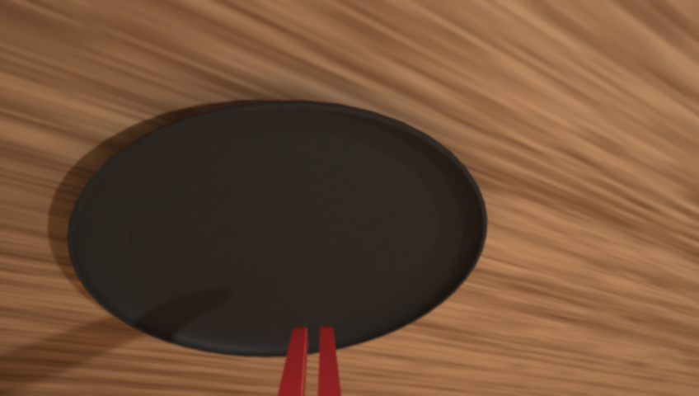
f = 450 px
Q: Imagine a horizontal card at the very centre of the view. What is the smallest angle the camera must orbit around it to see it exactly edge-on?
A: around 43 deg
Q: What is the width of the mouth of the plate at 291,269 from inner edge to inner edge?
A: around 12.9 cm
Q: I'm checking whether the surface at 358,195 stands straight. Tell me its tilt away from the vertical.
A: around 90 deg
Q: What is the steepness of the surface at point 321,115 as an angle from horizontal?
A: around 21 deg
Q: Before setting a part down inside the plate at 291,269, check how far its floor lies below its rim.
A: around 0.8 cm
